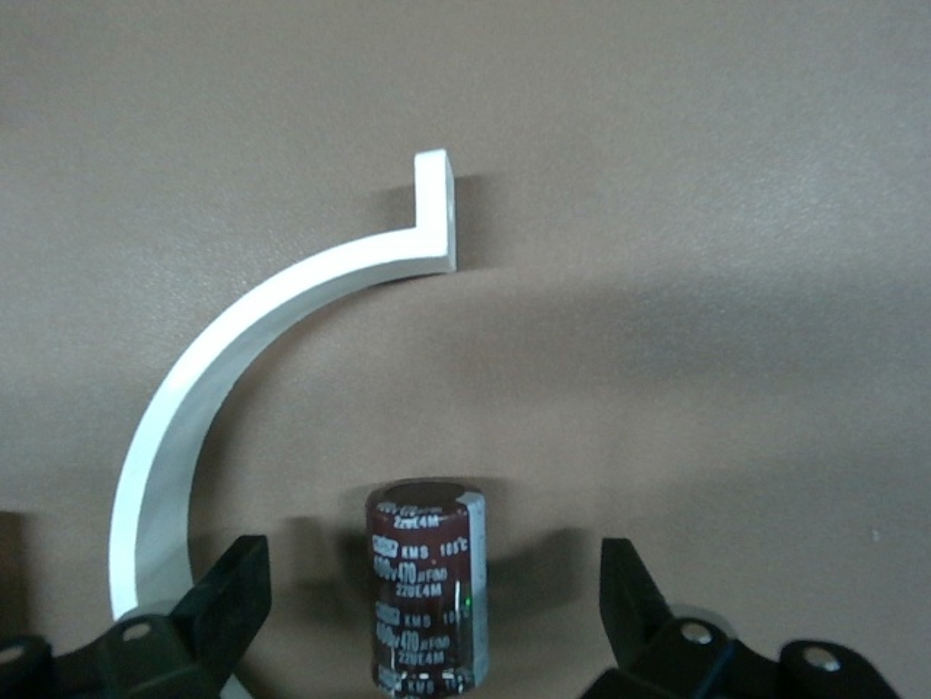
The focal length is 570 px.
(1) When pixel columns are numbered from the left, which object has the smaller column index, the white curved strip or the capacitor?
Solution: the white curved strip
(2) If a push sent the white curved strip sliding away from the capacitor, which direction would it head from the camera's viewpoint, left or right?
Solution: left
